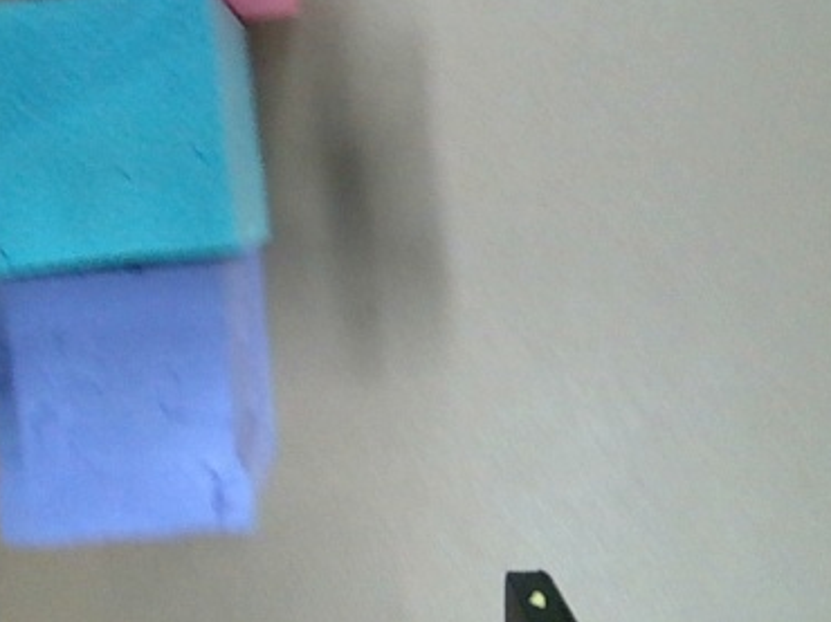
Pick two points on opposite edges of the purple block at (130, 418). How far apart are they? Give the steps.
True size ~ 6.1 cm
Endpoints: (116, 270), (142, 538)
Size in the image = sqrt((142 - 116)**2 + (538 - 270)**2) = 269 px
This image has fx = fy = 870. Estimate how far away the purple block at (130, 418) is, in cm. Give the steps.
Depth = focal length * true size / size in the image = 870 * 6.1 / 269 = 19.7 cm
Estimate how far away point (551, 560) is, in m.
0.25
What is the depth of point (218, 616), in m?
0.26
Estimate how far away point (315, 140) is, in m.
0.24
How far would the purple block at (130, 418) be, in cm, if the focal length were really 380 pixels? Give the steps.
Depth = focal length * true size / size in the image = 380 * 6.1 / 269 = 8.6 cm
